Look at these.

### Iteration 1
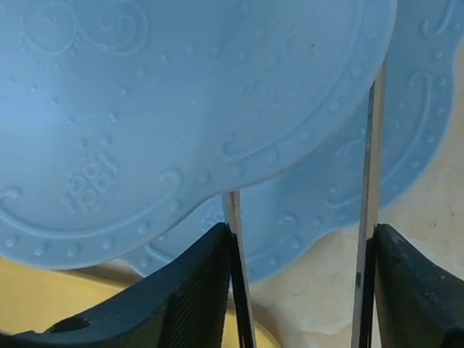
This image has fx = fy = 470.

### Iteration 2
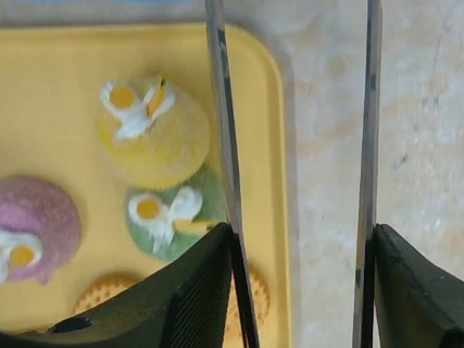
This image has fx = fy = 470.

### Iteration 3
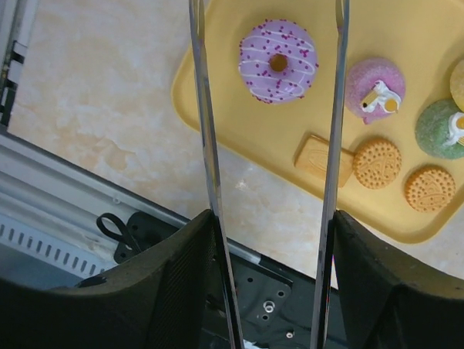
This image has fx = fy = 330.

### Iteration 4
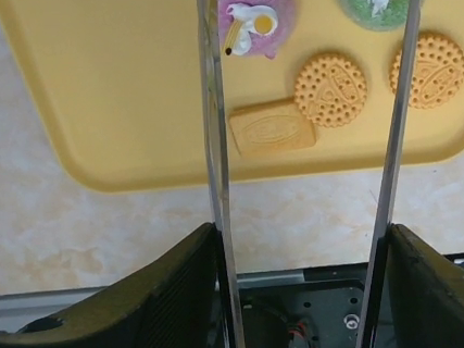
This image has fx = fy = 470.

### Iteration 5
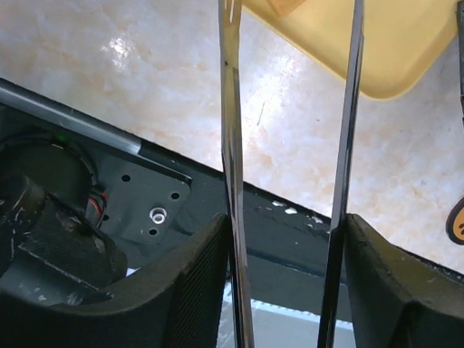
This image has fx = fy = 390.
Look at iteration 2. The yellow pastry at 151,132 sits 10 cm from the gripper's fingertips.
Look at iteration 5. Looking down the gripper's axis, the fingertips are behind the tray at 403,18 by 20 cm.
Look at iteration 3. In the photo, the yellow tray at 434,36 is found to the right of the gripper.
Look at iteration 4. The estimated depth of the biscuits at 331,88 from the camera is 31 cm.
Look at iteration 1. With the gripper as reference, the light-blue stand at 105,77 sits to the left.
